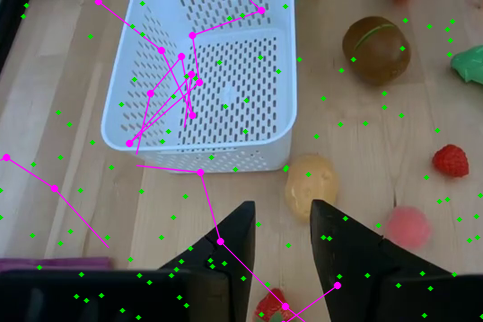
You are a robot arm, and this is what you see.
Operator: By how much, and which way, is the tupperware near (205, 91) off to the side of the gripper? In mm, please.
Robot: 60 mm left
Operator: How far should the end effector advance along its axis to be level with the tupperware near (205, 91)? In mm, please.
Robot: 220 mm
